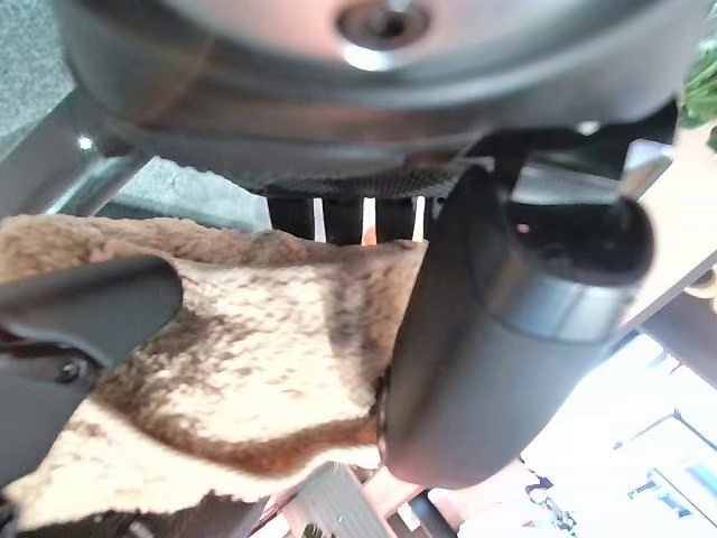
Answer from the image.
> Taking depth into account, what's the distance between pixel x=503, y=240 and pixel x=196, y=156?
6.0 centimetres.
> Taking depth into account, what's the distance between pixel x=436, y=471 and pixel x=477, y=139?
7.7 centimetres.
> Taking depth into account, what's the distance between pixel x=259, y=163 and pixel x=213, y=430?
8.6 centimetres.
